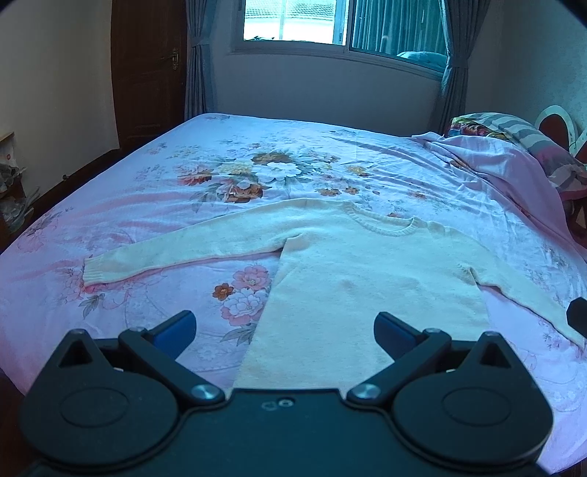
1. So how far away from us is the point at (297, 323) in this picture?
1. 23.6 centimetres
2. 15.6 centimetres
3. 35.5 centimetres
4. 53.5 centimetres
3
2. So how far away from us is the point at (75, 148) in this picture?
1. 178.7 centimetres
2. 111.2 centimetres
1
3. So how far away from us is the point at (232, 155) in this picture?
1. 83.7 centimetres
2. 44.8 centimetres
1
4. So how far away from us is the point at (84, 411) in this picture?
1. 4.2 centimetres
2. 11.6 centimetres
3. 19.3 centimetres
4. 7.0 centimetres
1
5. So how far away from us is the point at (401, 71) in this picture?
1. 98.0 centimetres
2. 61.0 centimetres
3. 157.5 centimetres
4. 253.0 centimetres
3
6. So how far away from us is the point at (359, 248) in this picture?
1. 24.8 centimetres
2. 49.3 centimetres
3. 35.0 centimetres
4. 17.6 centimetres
2
